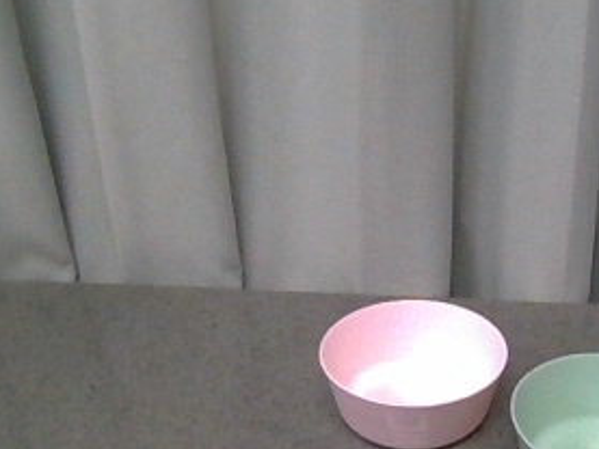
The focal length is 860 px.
foreground pick, the spot at (446, 398) vs the spot at (76, 143) = spot at (446, 398)
nearer item, the spot at (578, 417) vs the spot at (262, 223) = spot at (578, 417)
depth at the spot at (528, 74) (cm) = 61.2
the spot at (565, 240) z distance from camera (cm) = 65.3
distance from camera to the spot at (318, 428) (cm) = 54.9
dist the spot at (578, 417) to the spot at (318, 428) (cm) = 16.6
